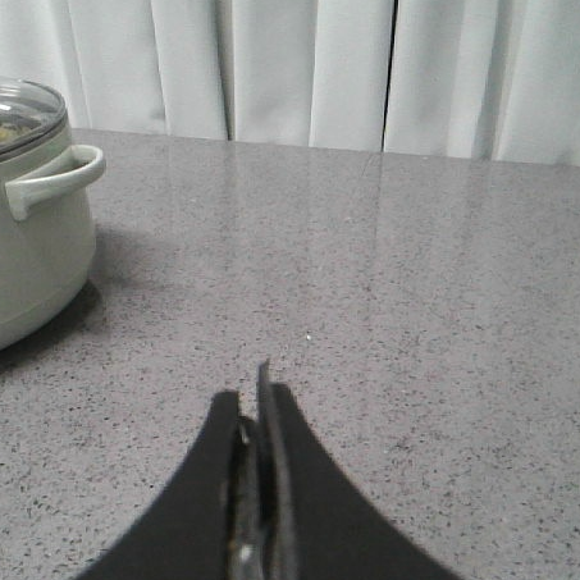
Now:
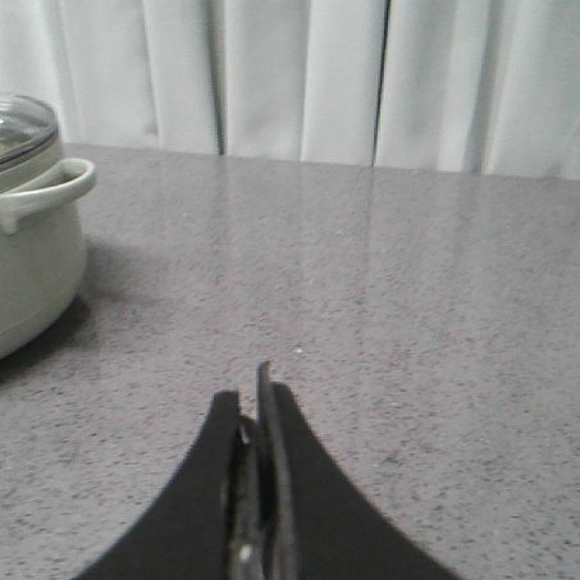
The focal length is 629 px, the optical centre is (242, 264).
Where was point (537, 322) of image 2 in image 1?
[546, 309]
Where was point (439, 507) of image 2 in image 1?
[449, 494]
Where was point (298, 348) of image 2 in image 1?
[308, 335]
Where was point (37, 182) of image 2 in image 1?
[47, 169]
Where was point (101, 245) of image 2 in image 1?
[111, 230]
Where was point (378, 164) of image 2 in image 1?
[387, 150]
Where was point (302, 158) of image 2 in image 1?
[311, 143]
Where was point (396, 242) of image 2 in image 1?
[405, 229]
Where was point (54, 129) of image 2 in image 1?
[62, 116]
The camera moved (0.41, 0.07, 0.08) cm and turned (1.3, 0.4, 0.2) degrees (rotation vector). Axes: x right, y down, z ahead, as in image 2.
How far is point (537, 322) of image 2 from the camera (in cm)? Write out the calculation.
In image 1: (546, 309)
Lens distortion: small
Without the rotation = (546, 309) rotated by (-1.3, -0.4, -0.2) degrees = (541, 322)
Shift in x = 541 - 537 = 4 px, too small to triangulate
Estimated depth: about 45.6 cm
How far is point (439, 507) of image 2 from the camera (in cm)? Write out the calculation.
In image 1: (449, 494)
Lens distortion: small
Without the rotation = (449, 494) rotated by (-1.3, -0.4, -0.2) degrees = (447, 509)
Shift in x = 447 - 439 = 8 px, too small to triangulate
Estimated depth: about 31.2 cm
